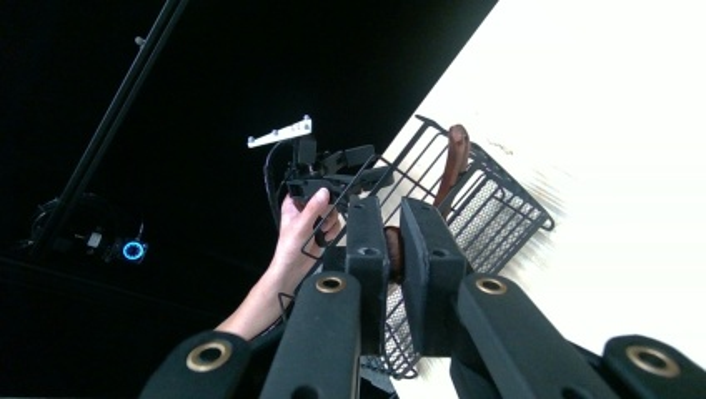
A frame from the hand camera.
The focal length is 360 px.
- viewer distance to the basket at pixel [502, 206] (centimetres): 35.7
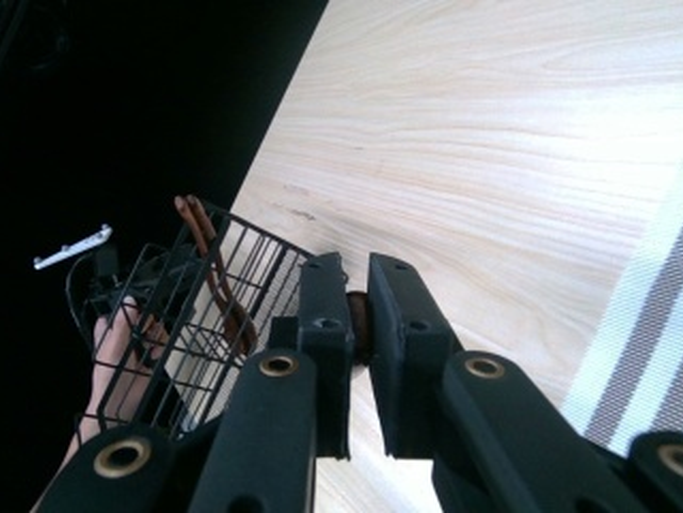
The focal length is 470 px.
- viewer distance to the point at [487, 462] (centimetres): 5.5
